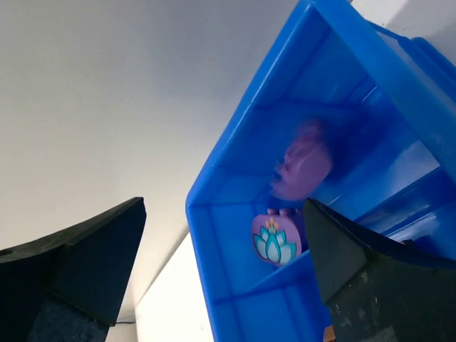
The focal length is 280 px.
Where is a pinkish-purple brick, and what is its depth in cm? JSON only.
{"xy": [303, 164], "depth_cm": 19.1}
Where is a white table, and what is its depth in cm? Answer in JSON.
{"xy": [174, 294], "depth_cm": 54.8}
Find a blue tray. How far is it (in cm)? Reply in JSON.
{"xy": [260, 114], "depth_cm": 17.2}
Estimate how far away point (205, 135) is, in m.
0.30
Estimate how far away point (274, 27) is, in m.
0.21
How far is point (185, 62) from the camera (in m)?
0.22
